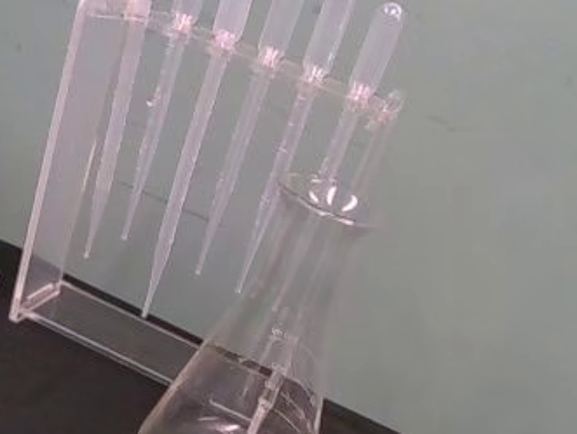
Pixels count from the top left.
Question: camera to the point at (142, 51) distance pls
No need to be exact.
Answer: 38 centimeters

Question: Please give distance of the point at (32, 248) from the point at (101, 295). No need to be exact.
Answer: 7 centimeters

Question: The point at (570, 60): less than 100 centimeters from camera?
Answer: Yes

